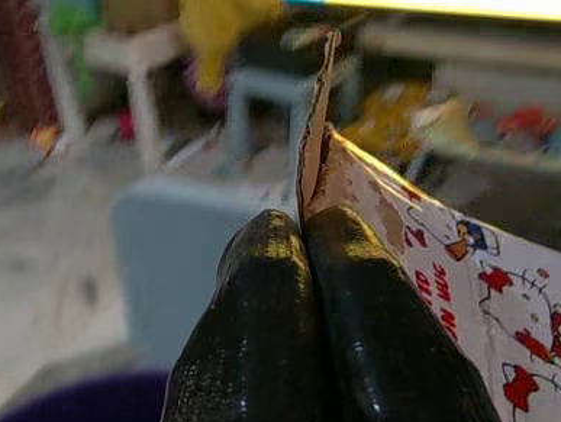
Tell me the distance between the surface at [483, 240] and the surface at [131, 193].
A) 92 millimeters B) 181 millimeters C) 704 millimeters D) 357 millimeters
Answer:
D
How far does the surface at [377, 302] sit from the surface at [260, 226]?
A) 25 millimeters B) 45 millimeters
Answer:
A
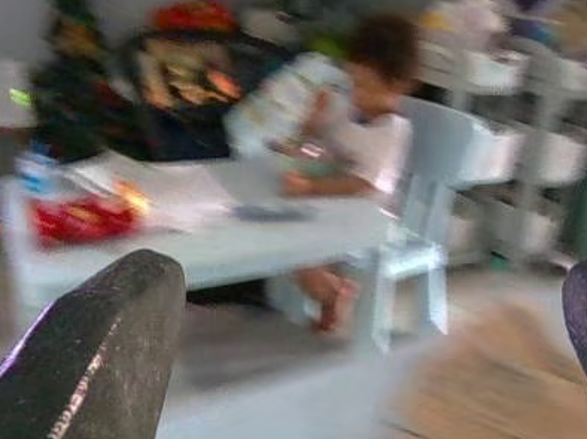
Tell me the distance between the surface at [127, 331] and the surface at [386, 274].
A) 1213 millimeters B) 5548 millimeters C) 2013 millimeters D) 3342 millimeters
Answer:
A
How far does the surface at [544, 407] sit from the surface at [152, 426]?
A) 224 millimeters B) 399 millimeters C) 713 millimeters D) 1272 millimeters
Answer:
A
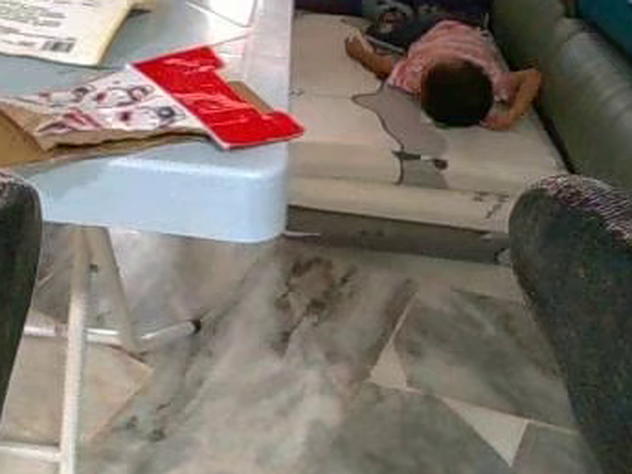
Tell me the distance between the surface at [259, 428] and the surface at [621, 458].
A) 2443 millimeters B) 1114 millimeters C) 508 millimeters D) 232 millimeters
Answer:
B
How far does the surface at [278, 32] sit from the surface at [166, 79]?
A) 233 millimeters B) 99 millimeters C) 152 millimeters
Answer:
C
